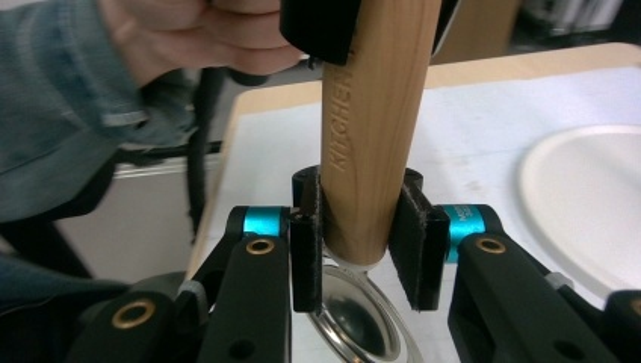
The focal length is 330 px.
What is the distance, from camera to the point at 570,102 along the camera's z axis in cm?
36.9

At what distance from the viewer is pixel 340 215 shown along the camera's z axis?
85mm

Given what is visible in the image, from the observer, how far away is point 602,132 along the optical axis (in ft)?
1.02

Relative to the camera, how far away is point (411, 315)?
22.0 cm

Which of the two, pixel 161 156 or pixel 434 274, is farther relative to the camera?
pixel 161 156

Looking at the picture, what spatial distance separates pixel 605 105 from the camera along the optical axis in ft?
1.17

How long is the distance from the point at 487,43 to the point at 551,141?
1.71 metres

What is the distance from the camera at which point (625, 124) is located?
33.0 cm

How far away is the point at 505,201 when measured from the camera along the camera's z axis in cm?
27.8

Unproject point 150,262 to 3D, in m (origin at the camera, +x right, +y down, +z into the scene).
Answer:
(-0.573, 0.275, 1.100)

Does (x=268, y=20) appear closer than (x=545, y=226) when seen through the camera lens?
Yes

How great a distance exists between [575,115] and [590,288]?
218mm

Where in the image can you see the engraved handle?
(374,91)

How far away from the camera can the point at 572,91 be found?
0.38 m

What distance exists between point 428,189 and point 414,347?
0.467 feet

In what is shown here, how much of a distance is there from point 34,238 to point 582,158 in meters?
0.53

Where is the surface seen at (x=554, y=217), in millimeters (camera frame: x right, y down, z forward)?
(178, 28, 249)

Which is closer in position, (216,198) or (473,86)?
(216,198)
